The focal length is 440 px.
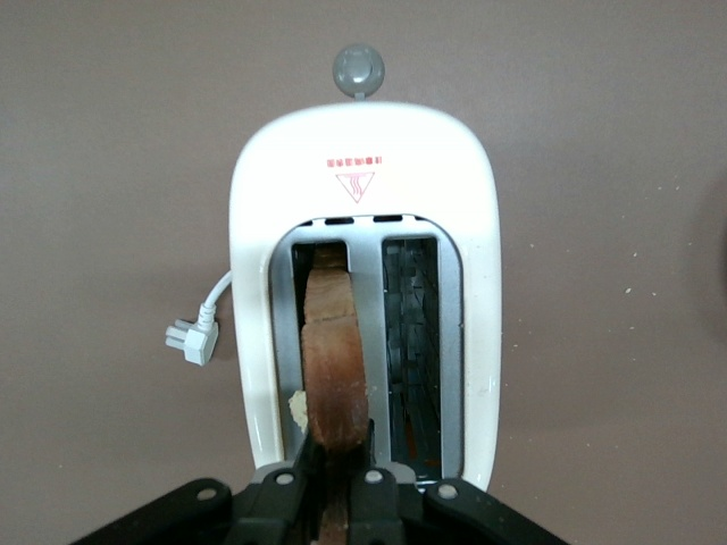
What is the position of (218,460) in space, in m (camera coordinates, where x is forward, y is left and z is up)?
(0.396, 0.135, -0.166)

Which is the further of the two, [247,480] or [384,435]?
[247,480]

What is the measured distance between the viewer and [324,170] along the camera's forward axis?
0.191 metres

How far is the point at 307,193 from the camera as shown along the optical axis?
0.194 m

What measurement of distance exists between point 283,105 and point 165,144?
99 millimetres

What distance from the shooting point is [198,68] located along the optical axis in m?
0.336

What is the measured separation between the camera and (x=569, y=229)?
14.08 inches

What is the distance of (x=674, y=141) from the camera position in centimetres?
34.4

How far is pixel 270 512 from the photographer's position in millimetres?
100

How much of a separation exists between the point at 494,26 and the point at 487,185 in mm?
205

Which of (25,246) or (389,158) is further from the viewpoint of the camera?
(25,246)

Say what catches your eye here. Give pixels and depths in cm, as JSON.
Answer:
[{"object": "white plug", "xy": [191, 338], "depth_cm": 35.3}, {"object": "toaster", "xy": [364, 204], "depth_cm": 19.5}]

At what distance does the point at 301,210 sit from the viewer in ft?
0.642

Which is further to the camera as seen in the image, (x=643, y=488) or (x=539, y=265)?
(x=643, y=488)

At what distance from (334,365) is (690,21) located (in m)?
0.386

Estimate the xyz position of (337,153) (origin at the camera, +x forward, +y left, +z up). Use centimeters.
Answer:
(19.0, 1.3, 5.3)

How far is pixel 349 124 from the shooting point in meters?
0.190

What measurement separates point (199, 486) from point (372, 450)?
0.175 ft
